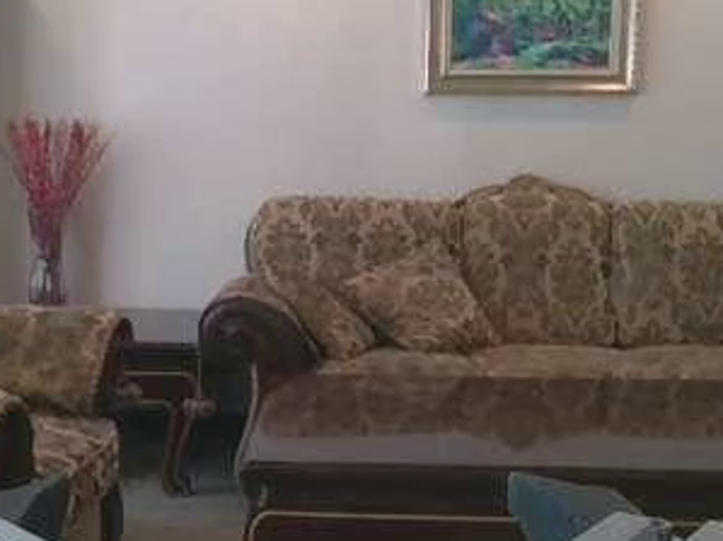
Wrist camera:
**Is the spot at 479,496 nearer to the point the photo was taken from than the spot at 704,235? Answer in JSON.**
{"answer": true}

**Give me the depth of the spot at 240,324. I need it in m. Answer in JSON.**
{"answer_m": 2.96}

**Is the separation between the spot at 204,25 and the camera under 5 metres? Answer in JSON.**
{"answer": true}

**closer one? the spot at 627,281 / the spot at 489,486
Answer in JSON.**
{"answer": "spot at 489,486"}

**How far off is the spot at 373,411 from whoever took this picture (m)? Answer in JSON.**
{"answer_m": 2.17}

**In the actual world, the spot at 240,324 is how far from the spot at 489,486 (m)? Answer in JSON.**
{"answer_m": 1.35}

